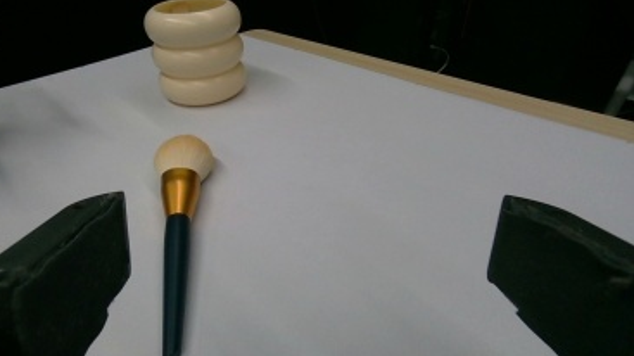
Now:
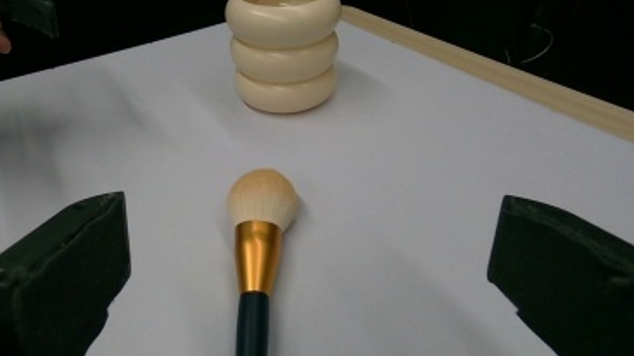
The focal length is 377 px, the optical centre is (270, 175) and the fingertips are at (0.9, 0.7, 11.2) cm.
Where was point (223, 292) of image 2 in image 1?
[154, 228]
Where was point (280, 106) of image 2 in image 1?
[199, 98]
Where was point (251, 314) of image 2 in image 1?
[174, 230]
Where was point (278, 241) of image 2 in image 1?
[197, 181]
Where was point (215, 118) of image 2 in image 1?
[143, 114]
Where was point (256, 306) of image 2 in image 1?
[179, 224]
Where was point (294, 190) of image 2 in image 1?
[211, 152]
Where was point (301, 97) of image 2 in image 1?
[216, 89]
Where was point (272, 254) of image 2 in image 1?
[192, 190]
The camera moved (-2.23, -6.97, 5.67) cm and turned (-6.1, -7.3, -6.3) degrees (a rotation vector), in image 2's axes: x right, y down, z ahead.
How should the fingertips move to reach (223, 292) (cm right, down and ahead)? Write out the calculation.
Match in image 1: (154, 228)
Lens distortion: small
Without the rotation = (154, 228) rotated by (6.1, 7.3, 6.3) degrees = (203, 177)
Parallax in y = 177 - 292 = -115 px
Pixels from centre = 177 - 175 = 2 px
Depth = (focal length × move down - pixels from centre × move ahead) / parallax = (377 × (-6.97) - 2 × 5.67) / (-115) = (-2627.69 - 11.34) / (-115) = -2639.03 / (-115) = 22.9 cm
Right of the camera = (x - centre x) × depth / focal length = (223 - 270) × 22.9 / 377 = -2.9 cm
Down from the camera = (y - centre y) × depth / focal length = (292 - 175) × 22.9 / 377 = 7.1 cm
From the fingertips = (right, down, depth) - fingertips = (-2.9, 7.1, 22.9) - (0.9, 0.7, 11.2) = (-3.8, 6.4, 11.7) cm
Between the fingers? no
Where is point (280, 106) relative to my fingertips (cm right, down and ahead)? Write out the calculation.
Match in image 1: (199, 98)
Lens distortion: small
Without the rotation = (199, 98) rotated by (6.1, 7.3, 6.3) degrees = (258, 52)
Parallax in y = 52 - 106 = -54 px
Pixels from centre = 52 - 175 = -123 px
Depth = (focal length × move down - pixels from centre × move ahead) / parallax = (377 × (-6.97) - (-123) × 5.67) / (-54) = (-2627.69 - (-697.41)) / (-54) = -1930.28 / (-54) = 35.7 cm
Right of the camera = (x - centre x) × depth / focal length = (280 - 270) × 35.7 / 377 = 0.9 cm
Down from the camera = (y - centre y) × depth / focal length = (106 - 175) × 35.7 / 377 = -6.5 cm
From the fingertips = (right, down, depth) - fingertips = (0.9, -6.5, 35.7) - (0.9, 0.7, 11.2) = (0.0, -7.2, 24.5) cm
Between the fingers? no
